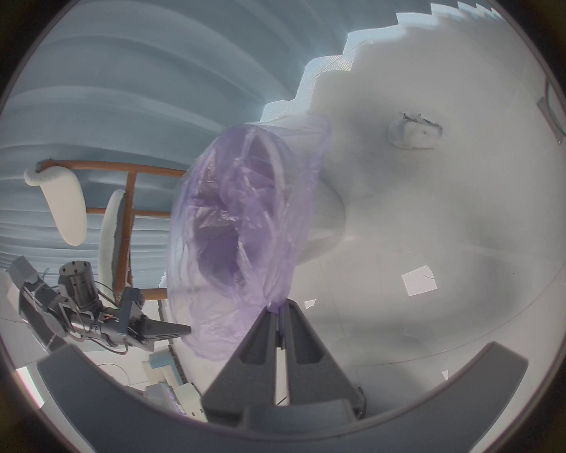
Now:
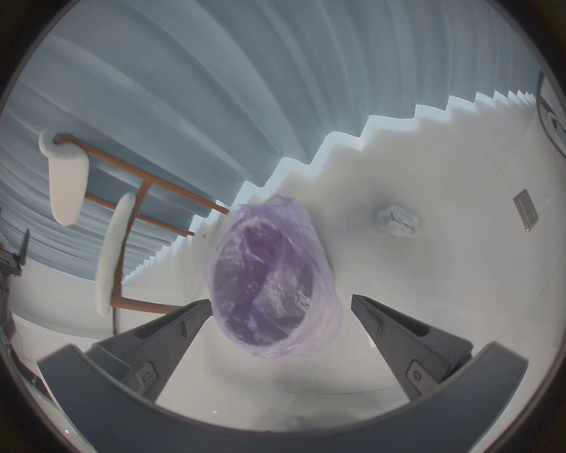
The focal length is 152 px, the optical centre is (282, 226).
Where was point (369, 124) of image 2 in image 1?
[350, 41]
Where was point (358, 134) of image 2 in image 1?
[341, 52]
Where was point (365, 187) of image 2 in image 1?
[365, 102]
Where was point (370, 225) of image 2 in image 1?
[382, 143]
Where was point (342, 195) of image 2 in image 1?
[340, 119]
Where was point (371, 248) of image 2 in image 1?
[391, 170]
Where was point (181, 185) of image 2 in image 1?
[169, 167]
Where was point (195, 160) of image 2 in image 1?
[174, 137]
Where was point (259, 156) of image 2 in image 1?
[237, 109]
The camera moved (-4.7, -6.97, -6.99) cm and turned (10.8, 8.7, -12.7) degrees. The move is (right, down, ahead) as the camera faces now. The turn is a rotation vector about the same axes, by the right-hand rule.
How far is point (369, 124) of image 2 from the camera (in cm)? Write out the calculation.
Same point in image 1: (350, 41)
Lens distortion: too large to triangulate
Estimated depth ≈ 46.0 cm
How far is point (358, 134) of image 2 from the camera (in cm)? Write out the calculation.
Same point in image 1: (341, 52)
Lens distortion: too large to triangulate
Estimated depth ≈ 46.3 cm
